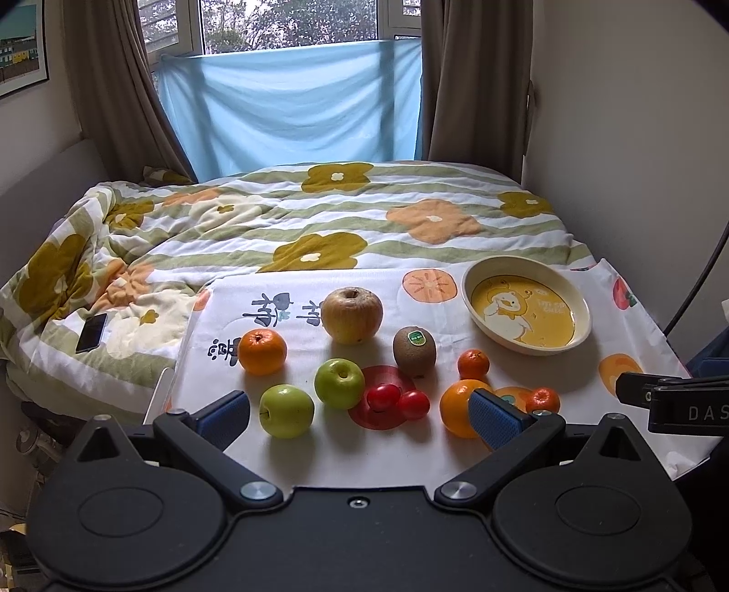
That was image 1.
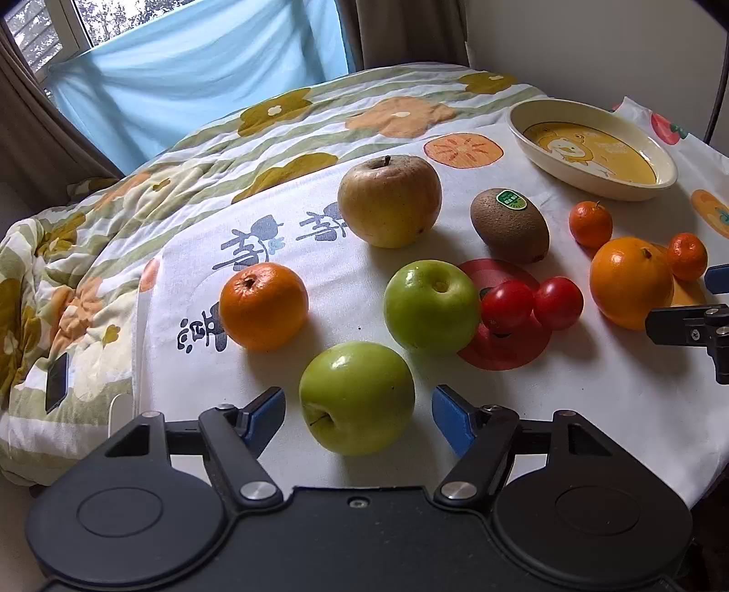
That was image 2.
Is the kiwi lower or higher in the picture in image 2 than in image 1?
Higher

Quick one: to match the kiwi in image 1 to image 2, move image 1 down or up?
Up

